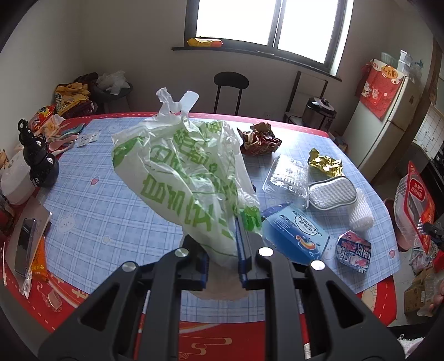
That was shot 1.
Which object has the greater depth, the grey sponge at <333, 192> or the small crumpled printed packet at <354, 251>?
the grey sponge
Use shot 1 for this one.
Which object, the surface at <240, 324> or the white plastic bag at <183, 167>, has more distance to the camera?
the surface at <240, 324>
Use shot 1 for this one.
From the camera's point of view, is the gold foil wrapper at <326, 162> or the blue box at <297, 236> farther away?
the gold foil wrapper
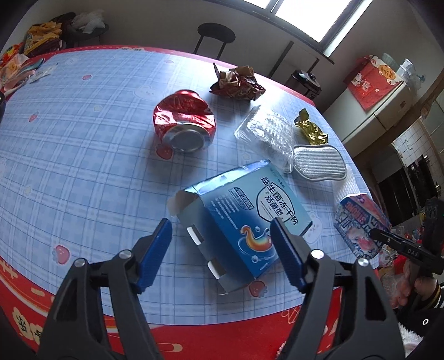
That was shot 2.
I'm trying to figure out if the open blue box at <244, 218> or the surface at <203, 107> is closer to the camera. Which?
the open blue box at <244, 218>
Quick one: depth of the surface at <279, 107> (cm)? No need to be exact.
43 cm
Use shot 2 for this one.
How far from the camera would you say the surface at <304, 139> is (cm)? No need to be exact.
39 cm
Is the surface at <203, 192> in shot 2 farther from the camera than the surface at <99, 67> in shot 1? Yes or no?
no
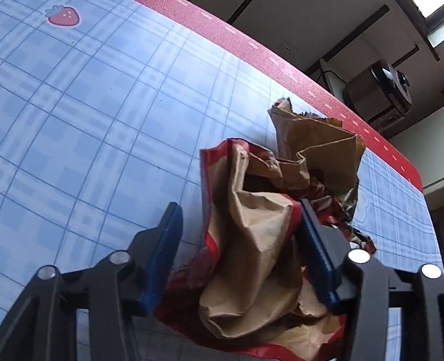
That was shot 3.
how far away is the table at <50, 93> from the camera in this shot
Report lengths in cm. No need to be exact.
12 cm
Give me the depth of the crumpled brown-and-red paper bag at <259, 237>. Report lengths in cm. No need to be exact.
9 cm
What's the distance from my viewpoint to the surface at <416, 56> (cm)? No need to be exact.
97 cm
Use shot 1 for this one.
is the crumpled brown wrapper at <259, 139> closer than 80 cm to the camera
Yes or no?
yes
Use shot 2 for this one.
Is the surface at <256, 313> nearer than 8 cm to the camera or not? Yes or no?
no
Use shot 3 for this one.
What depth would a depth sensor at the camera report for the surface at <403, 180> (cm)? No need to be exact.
32 cm
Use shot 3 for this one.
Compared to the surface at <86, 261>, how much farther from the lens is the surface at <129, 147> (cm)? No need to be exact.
3 cm
